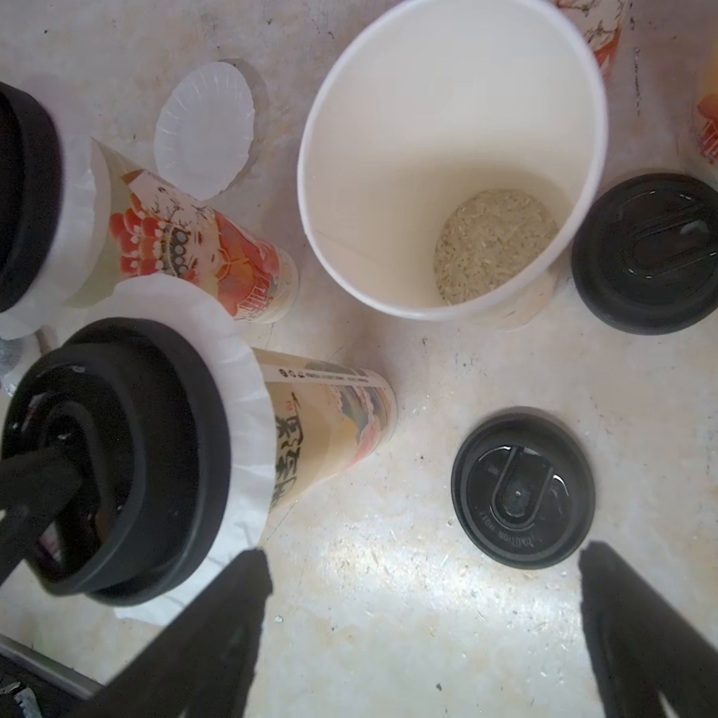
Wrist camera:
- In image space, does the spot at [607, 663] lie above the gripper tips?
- No.
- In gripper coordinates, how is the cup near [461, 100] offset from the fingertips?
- In gripper coordinates, the offset from the fingertips to the cup near [461, 100] is 0.014 m to the right, 0.099 m up and 0.108 m forward.
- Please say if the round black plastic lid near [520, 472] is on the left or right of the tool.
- Aligning the TCP with the round black plastic lid near [520, 472] requires a shift to the right.
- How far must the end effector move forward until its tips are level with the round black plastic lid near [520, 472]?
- The approach depth from the fingertips to the round black plastic lid near [520, 472] is about 0.129 m.
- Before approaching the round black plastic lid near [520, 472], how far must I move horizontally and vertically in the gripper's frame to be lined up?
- The sideways and vertical offset from the gripper's axis to the round black plastic lid near [520, 472] is 0.061 m to the right and 0.084 m down.
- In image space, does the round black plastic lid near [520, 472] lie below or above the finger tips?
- The round black plastic lid near [520, 472] appears above the finger tips in the picture.
